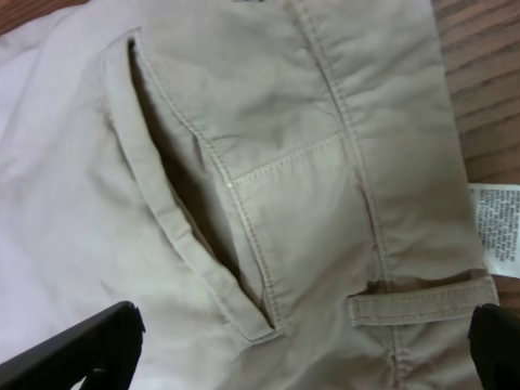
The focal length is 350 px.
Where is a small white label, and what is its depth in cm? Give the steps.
Position in the image: (511, 206)
Opposite edges: (505, 275), (510, 185)
Apparent span = sqrt((510 - 505)**2 + (275 - 185)**2) = 90 px
Actual span ~ 4.2 cm
Depth = focal length * actual span / apparent span = 350 * 4.2 / 90 = 16.3 cm
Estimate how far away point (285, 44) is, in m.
0.165
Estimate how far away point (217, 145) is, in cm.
17.2
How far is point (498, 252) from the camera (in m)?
0.161
